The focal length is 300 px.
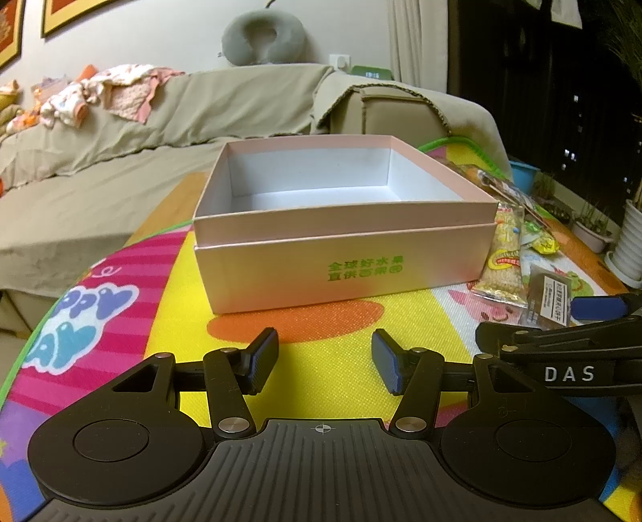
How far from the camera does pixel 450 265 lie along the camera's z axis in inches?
7.75

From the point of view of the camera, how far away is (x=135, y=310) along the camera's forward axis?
177 millimetres

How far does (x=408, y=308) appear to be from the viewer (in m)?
0.194

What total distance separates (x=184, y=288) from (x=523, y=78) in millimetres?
3286

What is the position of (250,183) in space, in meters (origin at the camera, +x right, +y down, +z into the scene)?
(-0.078, -0.088, 0.313)

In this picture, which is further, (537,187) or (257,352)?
(537,187)

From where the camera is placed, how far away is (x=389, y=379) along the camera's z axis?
111 mm

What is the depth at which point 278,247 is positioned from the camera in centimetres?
16.2

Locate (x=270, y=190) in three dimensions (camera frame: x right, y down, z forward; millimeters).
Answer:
(-58, -82, 322)

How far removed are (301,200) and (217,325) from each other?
178 mm

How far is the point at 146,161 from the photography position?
2.446 feet

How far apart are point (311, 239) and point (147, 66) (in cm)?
115.7

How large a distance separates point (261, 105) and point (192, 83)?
10.77 inches

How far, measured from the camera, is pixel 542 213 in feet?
1.128

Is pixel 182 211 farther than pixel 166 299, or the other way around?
pixel 182 211

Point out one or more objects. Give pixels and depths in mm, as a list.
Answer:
- pink box (341, 257): 174 mm

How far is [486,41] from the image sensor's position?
0.645 metres

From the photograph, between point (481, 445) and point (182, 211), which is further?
point (182, 211)
